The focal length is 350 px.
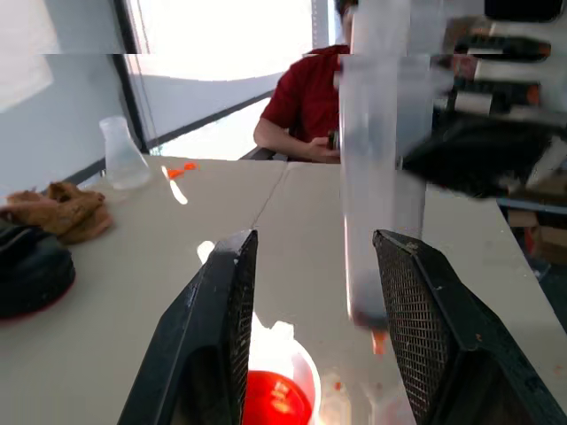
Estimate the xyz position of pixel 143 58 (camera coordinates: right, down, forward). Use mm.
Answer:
(-422, -466, 1057)

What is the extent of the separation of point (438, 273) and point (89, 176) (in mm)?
1050

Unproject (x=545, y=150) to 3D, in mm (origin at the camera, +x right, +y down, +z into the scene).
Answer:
(116, -27, 153)

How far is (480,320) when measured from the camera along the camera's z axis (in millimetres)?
62

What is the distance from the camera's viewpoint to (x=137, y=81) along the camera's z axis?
105.4 centimetres

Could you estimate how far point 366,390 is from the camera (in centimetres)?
31.9

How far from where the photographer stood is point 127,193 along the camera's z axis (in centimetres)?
67.9

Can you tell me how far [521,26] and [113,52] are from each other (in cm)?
107.2

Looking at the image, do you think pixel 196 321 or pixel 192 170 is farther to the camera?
pixel 192 170

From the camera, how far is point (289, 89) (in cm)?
114.4

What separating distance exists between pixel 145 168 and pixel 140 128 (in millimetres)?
443

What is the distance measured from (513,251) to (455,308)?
50.4 cm

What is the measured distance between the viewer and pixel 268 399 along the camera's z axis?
255 mm

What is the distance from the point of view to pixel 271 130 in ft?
3.715

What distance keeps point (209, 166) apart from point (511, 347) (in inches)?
29.66

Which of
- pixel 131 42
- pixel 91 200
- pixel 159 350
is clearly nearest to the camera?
pixel 159 350

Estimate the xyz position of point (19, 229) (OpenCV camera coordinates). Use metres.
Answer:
(-0.336, 0.023, 0.442)

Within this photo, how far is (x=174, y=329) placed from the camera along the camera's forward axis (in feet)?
0.206

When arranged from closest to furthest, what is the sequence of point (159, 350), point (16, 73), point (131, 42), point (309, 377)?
1. point (159, 350)
2. point (309, 377)
3. point (16, 73)
4. point (131, 42)

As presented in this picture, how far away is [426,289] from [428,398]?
2.1cm

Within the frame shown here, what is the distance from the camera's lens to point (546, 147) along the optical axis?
0.153m

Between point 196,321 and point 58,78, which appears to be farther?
point 58,78

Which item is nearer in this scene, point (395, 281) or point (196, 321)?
point (196, 321)
